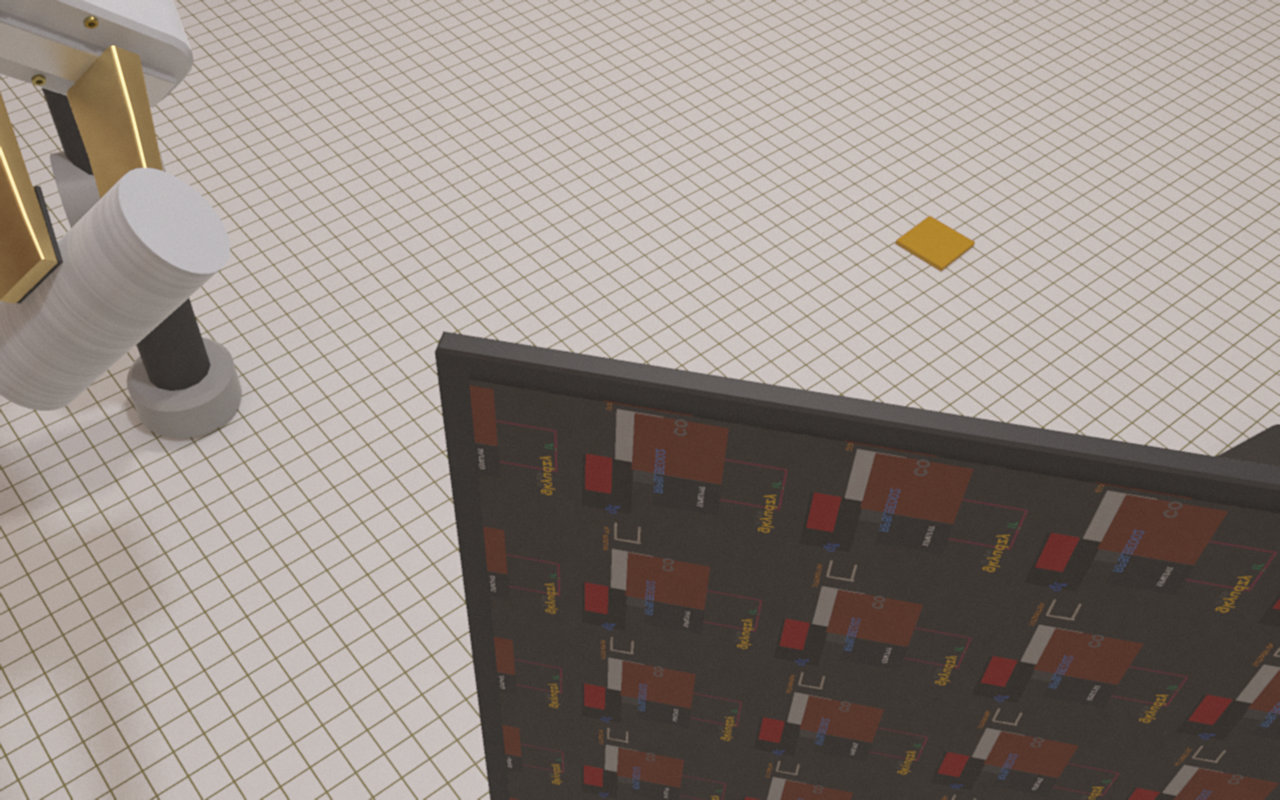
> I'm trying to figure out if the surface at (x=842, y=188) or the cylinder at pixel (x=109, y=287) is closer to the camera. Which? Tell me briefly.
The cylinder at pixel (x=109, y=287), it seems.
> The tile at pixel (x=935, y=243) vs the surface at (x=1196, y=686): is the first one nearer the camera?
No.
> how far the cylinder at pixel (x=109, y=287) from the tile at pixel (x=935, y=243)
(Unit: millimetres) Tell me briefly.
749 millimetres
> Please determine whether the surface at (x=539, y=233) is closer to the camera than the surface at (x=1127, y=767).
No.
> Estimate the camera's range to the surface at (x=175, y=378). (Unit: millimetres) Tell me briefly.
Close to 819 millimetres.
> Does the surface at (x=407, y=341) sit beyond the 2000 millimetres mark from the camera?
No.
